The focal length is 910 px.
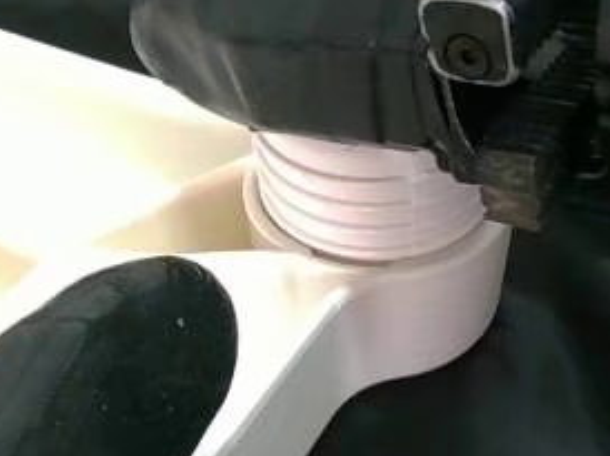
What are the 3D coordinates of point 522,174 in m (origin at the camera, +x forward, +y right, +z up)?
(0.106, 0.026, 0.007)

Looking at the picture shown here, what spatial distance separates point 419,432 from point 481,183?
8.8 centimetres

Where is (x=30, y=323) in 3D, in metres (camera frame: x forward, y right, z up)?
(0.079, -0.023, -0.008)

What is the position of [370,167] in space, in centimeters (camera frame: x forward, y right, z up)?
(15.8, 1.2, 1.1)

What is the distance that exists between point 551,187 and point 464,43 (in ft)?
0.07

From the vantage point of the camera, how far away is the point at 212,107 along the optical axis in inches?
6.12

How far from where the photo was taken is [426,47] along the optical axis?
0.358ft

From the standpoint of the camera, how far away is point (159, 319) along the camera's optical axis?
0.09 metres

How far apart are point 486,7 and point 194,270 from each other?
0.04m

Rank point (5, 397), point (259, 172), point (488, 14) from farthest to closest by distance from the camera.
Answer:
point (259, 172) → point (488, 14) → point (5, 397)

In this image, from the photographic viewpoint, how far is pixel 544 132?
10.7 centimetres

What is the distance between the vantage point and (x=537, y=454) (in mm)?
180

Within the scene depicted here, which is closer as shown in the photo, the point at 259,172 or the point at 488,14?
the point at 488,14

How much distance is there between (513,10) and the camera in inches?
3.74

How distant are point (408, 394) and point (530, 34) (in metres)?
0.11

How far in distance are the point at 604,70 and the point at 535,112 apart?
1.0 centimetres

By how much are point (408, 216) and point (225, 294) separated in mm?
73

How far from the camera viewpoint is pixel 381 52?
11.5cm

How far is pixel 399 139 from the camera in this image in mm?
124

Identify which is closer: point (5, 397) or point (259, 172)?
point (5, 397)

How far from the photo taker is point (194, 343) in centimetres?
9.1

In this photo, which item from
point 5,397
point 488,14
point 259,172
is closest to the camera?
point 5,397
